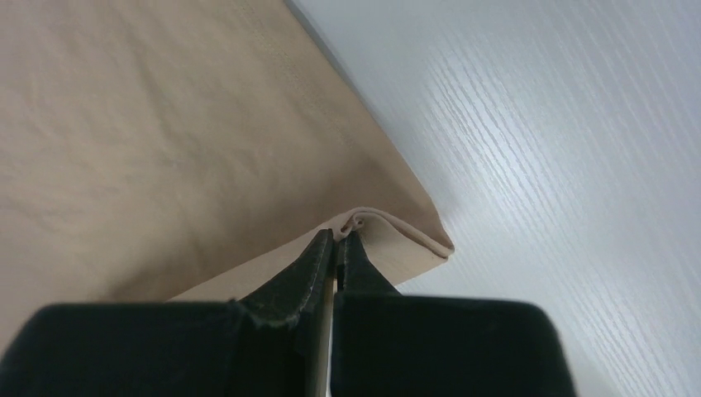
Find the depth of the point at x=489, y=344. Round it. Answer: 3cm
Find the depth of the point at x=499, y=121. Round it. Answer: 19cm
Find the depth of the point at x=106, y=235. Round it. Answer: 26cm
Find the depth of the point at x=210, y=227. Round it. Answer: 24cm
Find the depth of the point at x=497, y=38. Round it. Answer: 18cm
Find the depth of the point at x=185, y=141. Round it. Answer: 22cm
